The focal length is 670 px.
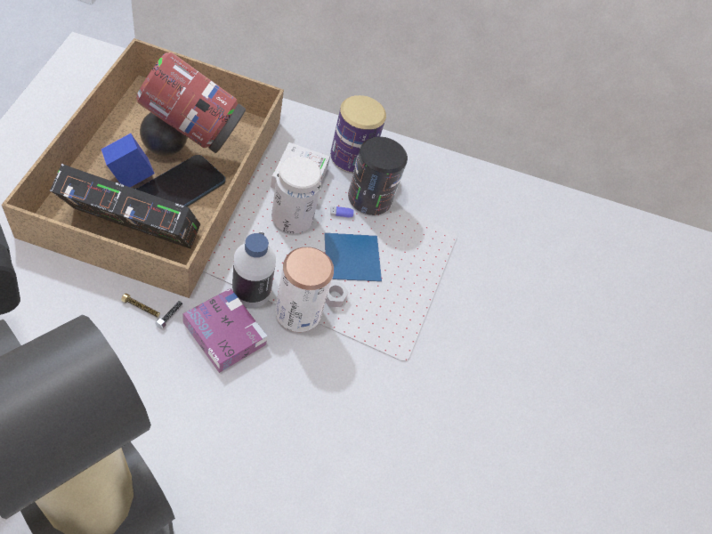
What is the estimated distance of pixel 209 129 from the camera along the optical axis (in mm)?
976

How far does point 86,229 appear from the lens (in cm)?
97.3

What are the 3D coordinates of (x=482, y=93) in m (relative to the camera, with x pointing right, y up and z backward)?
(0.262, 0.360, -1.396)

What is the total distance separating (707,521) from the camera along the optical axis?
35.63 inches

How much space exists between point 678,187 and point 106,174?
117.1 cm

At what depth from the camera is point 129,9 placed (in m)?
2.582

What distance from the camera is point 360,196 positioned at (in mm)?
1053

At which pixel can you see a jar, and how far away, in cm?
[190,102], 96.0 cm

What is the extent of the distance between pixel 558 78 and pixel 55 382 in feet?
3.814

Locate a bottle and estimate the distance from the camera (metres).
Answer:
(254, 271), 0.881 metres

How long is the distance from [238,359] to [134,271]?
0.624ft

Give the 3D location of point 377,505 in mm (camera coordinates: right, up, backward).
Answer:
(27, -295, -836)

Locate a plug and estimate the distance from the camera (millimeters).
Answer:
[342,212], 1066 millimeters

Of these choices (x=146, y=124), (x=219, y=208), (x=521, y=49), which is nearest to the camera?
(x=219, y=208)

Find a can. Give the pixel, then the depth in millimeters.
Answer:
(355, 129), 1047 millimeters

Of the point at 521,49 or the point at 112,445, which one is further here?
the point at 521,49

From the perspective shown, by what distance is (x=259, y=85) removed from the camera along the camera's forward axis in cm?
110.6

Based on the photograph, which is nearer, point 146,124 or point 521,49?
point 146,124

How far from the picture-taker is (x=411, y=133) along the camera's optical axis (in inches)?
60.15

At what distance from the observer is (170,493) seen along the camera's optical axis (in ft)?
2.621

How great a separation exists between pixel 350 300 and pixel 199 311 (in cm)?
21.8
